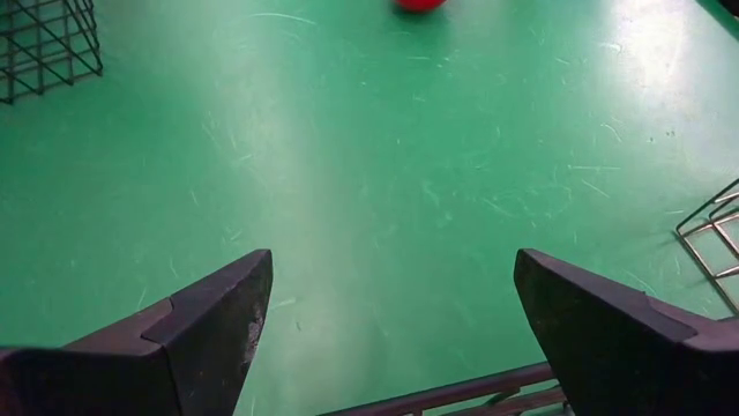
Find the distance between the surface at (x=641, y=116) and the camera. Use inches. Roughly is fine. Number only.
11

What's the depth of the surface at (x=207, y=303) in this frame, in inches? Roughly is fine. Number only.
3

Camera distance of the surface at (x=719, y=199), in inches? Roughly is fine. Number only.
10

